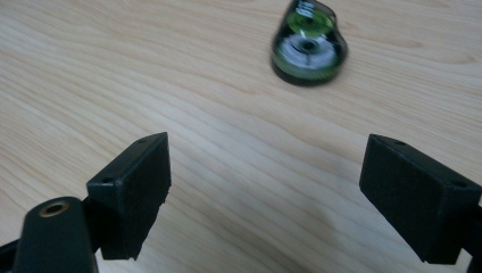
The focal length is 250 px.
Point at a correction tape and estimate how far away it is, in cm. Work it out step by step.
Pixel: (310, 48)
Opposite edges: (279, 30), (344, 61)
Apparent size = √((344 − 279)² + (61 − 30)²) = 72 px
Actual size ≈ 4.8 cm
Distance from the camera = focal length × actual size / apparent size = 250 × 4.8 / 72 = 16.7 cm
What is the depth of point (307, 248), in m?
0.111
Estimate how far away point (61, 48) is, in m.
0.186
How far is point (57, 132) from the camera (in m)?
0.147
